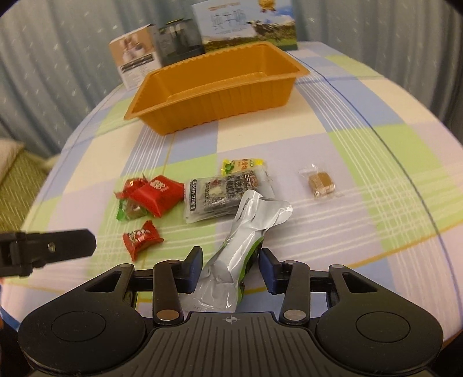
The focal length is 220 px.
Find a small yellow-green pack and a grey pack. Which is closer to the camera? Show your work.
Small yellow-green pack: pixel (241, 166), depth: about 22.8 cm
Grey pack: pixel (226, 191), depth: about 19.8 cm
Compare the depths: 19.8 < 22.8
Closer to the camera: grey pack
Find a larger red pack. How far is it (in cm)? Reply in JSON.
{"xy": [157, 192], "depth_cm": 20.4}
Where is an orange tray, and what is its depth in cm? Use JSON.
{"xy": [219, 101], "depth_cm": 28.3}
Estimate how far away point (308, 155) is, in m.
0.235
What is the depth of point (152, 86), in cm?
37.2
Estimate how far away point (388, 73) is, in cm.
73.9
